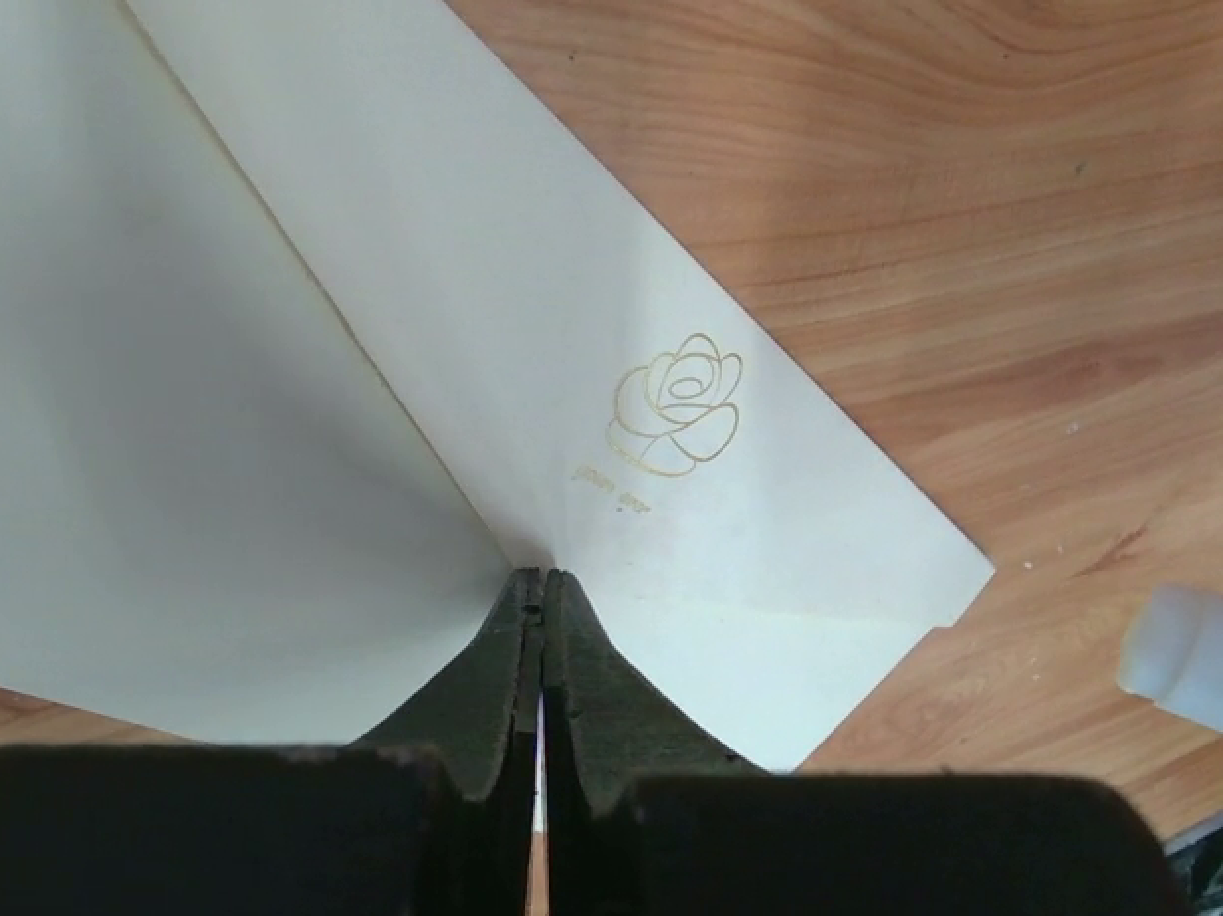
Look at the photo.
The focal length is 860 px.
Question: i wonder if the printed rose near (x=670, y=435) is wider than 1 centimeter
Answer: Yes

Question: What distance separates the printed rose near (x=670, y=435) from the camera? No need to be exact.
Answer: Approximately 0.15 meters.

